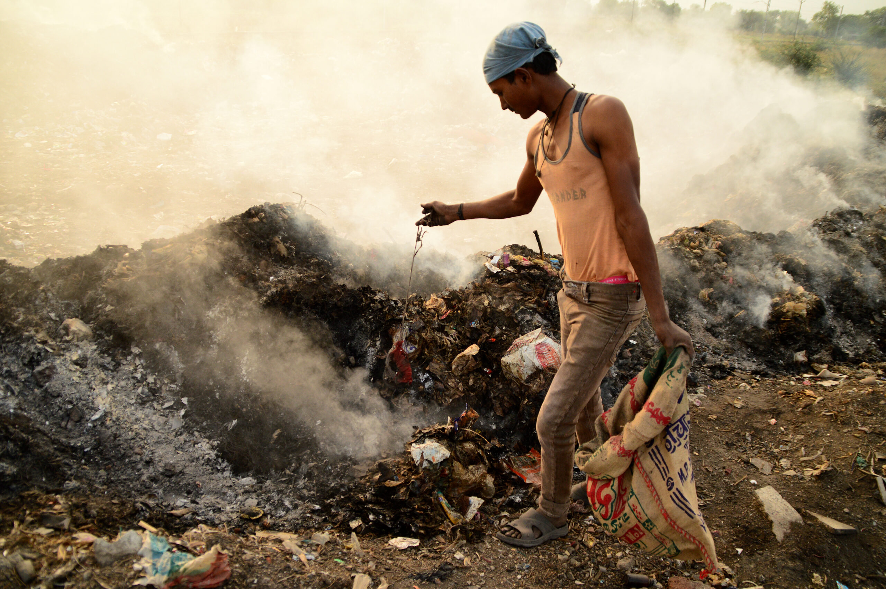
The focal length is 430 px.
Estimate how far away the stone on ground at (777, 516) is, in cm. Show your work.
Endpoints: (756, 489), (782, 540)
True size ≈ 30.6 cm
Size in the image = √((782 − 756)² + (540 − 489)²) = 57 px
Distance from the camera = focal length × true size / size in the image = 430 × 30.6 / 57 = 230.8 cm
